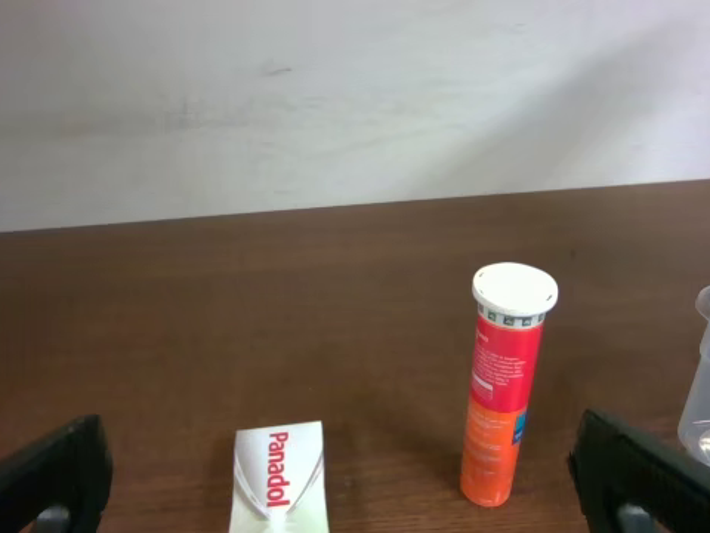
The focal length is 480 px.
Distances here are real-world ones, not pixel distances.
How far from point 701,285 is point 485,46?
33.2 cm

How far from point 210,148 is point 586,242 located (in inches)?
17.38

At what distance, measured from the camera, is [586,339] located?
37.6cm

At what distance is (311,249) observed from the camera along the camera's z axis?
0.528 metres

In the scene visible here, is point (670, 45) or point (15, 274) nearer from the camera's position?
point (15, 274)

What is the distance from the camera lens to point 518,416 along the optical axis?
22.7 centimetres

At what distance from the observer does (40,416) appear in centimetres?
33.1

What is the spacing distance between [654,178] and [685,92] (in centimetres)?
10.9

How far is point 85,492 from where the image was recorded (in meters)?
0.085

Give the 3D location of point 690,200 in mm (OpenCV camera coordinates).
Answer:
(409, -80, 590)

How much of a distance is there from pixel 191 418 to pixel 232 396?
0.103 ft

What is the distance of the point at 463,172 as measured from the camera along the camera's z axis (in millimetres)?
619

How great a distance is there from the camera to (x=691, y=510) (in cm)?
6.5

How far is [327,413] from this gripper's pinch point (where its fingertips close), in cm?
23.8

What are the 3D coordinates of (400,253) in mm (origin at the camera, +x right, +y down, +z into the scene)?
(48, -13, 512)

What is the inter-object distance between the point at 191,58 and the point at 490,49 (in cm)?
33.7

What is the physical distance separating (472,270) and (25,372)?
1.308ft

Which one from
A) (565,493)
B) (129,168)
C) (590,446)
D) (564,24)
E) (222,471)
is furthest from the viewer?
(129,168)

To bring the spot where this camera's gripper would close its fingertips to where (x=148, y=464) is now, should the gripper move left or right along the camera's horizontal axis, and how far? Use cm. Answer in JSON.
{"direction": "left", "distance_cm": 12.5}

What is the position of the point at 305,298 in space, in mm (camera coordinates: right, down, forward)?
(-46, 30, 447)

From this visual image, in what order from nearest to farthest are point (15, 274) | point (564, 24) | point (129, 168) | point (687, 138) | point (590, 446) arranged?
point (590, 446), point (15, 274), point (564, 24), point (129, 168), point (687, 138)

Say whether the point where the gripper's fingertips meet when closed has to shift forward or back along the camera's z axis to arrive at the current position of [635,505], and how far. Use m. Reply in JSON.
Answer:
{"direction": "back", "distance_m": 0.018}

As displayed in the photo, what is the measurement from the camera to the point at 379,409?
325 mm

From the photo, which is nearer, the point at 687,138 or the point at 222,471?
the point at 222,471

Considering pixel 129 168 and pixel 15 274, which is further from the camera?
pixel 129 168

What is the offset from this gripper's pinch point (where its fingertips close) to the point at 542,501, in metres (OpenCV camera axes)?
(0.105, 0.094, 0.166)

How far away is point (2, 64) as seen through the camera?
513 millimetres
